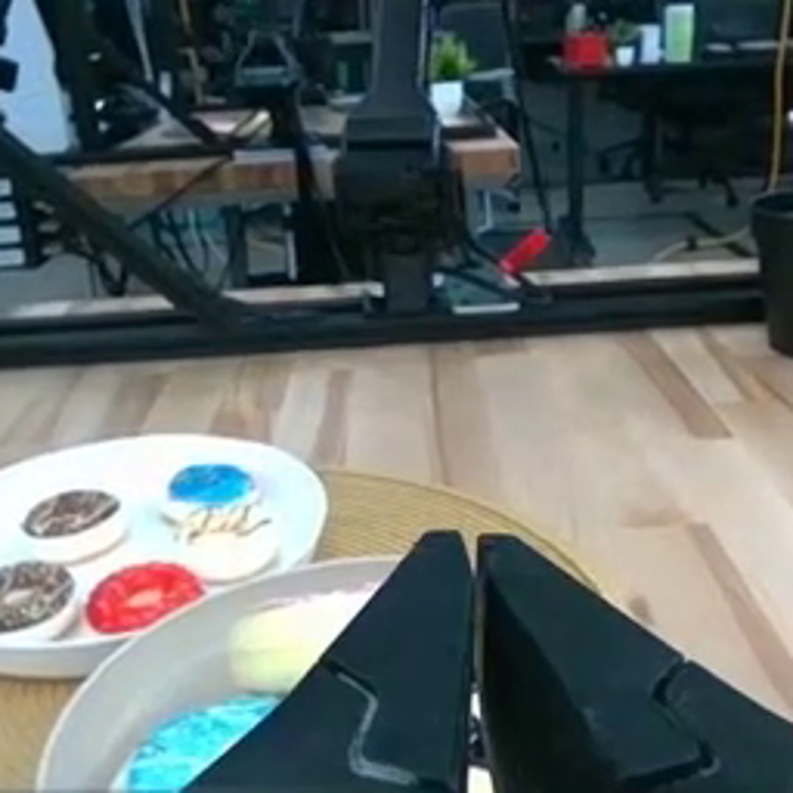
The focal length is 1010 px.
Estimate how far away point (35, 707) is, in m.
0.369
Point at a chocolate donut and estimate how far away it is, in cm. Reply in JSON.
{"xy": [20, 596], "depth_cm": 41.7}
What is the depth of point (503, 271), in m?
0.813
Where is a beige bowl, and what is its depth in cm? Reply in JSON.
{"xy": [165, 673], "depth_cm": 35.2}
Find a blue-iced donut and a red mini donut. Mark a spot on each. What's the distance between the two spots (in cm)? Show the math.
Blue-iced donut: at (215, 484), depth ≈ 49.8 cm
Red mini donut: at (153, 590), depth ≈ 40.9 cm
Difference across the image ≈ 3.8 cm
Depth difference = 49.8 - 40.9 = 8.9 cm
Total distance = √(difference across the image² + depth difference²) = √(3.8² + 8.9²) = 9.7 cm
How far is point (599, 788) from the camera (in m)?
0.065
